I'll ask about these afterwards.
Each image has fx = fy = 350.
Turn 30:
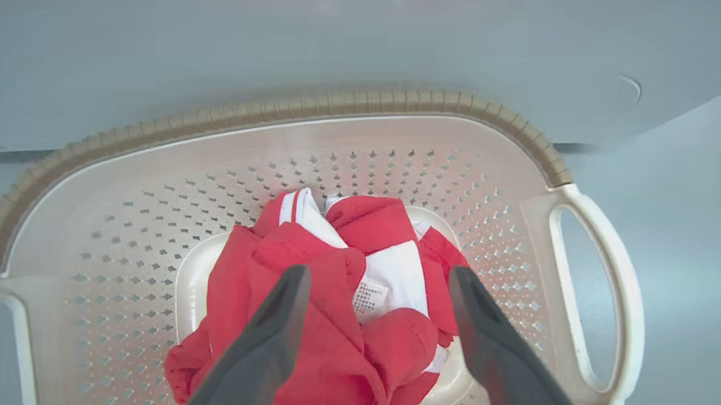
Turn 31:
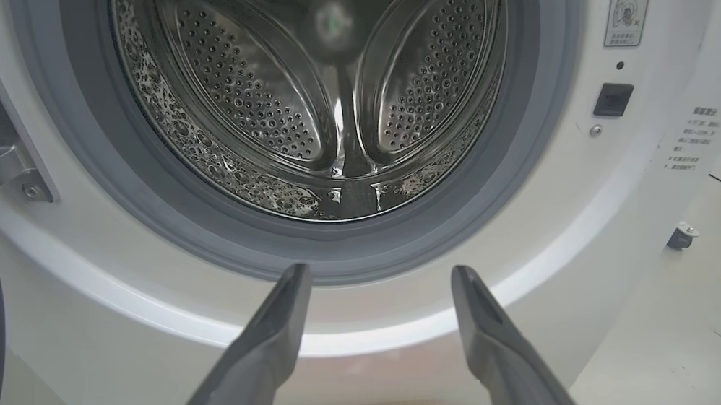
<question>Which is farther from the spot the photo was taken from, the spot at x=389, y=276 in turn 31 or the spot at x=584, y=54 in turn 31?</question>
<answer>spot at x=389, y=276 in turn 31</answer>
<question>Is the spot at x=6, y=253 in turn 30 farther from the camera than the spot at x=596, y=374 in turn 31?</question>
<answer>nope</answer>
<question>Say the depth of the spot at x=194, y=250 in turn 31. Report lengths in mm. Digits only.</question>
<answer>297</answer>
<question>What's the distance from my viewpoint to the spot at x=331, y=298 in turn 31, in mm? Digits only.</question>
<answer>330</answer>
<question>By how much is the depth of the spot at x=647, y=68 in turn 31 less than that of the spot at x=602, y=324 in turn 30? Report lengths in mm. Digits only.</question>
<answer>124</answer>
